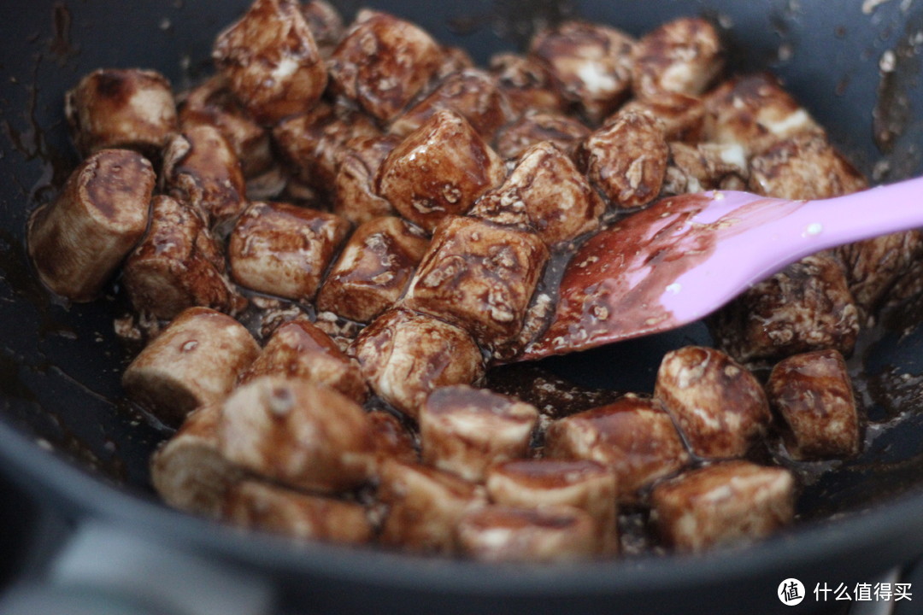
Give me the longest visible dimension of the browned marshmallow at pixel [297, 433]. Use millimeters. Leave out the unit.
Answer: 29
